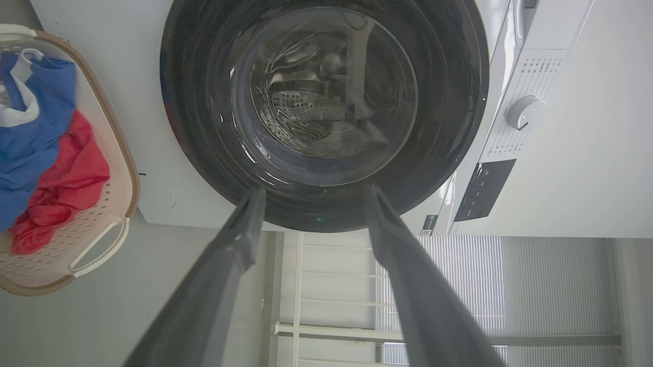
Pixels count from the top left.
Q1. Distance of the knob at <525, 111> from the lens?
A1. 0.399 metres.

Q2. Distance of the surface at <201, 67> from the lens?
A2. 0.367 metres.

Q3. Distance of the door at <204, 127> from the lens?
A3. 0.417 metres.

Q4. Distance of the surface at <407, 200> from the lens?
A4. 0.465 metres.

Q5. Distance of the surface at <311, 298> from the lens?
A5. 2.035 metres.

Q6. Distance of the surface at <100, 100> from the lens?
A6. 0.369 metres.

